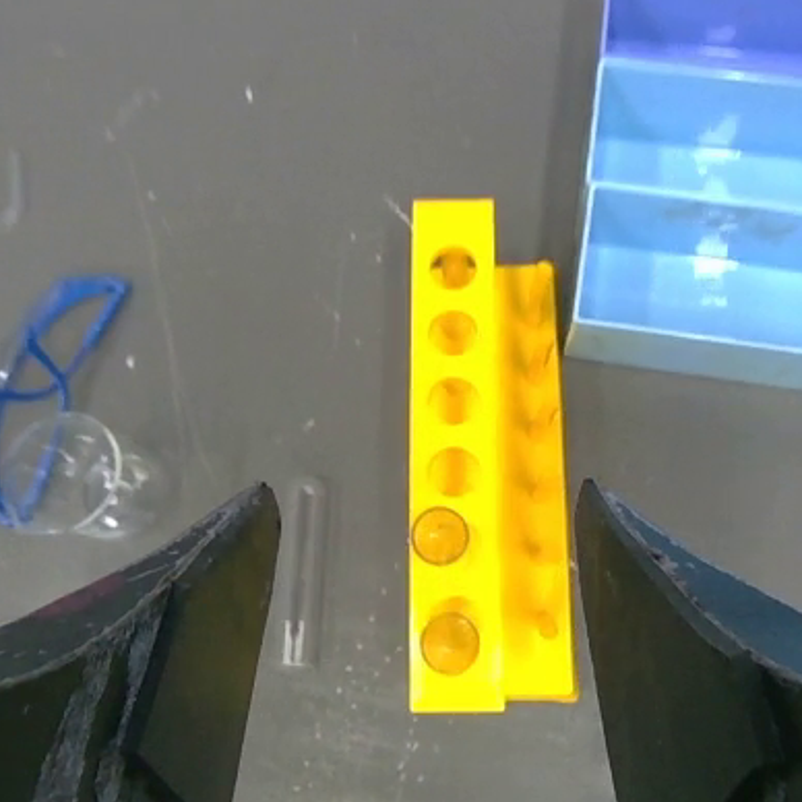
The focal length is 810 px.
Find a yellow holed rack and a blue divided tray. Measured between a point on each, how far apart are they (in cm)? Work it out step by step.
Yellow holed rack: pixel (490, 548), depth ~ 34.2 cm
Blue divided tray: pixel (732, 15), depth ~ 47.8 cm
Offset in the image plane ~ 32.8 cm
Depth offset = 47.8 - 34.2 = 13.6 cm
Distance = sqrt(offset in the image plane**2 + depth offset**2) = sqrt(32.8**2 + 13.6**2) = 35.5 cm
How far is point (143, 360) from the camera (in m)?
0.47
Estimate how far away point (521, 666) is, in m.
0.40
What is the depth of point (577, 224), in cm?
47.4
